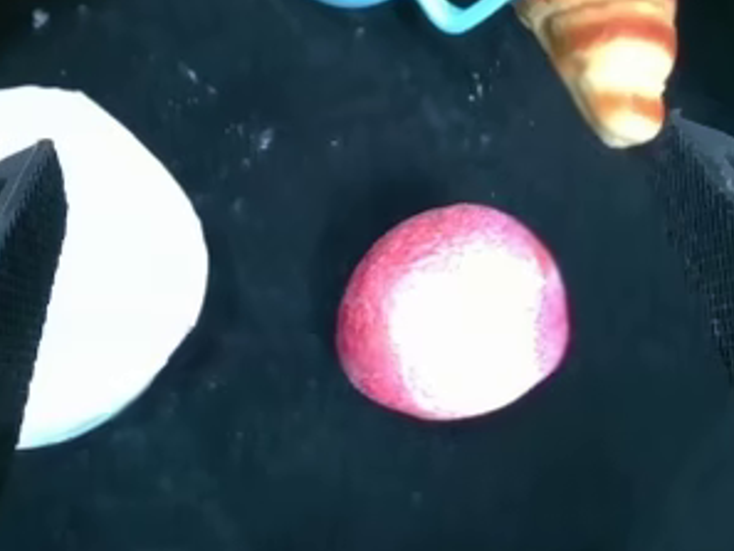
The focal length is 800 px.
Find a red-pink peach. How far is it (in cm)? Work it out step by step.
Position in the image: (453, 315)
Edge pixels: (343, 369), (555, 263)
Apparent span = √((555 - 343)² + (369 - 263)²) = 237 px
Real span ≈ 7.5 cm
Depth = focal length × real span / apparent span = 800 × 7.5 / 237 = 25.3 cm
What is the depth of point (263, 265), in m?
0.28
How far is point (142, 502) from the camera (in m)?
0.24
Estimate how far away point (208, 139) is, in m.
0.29
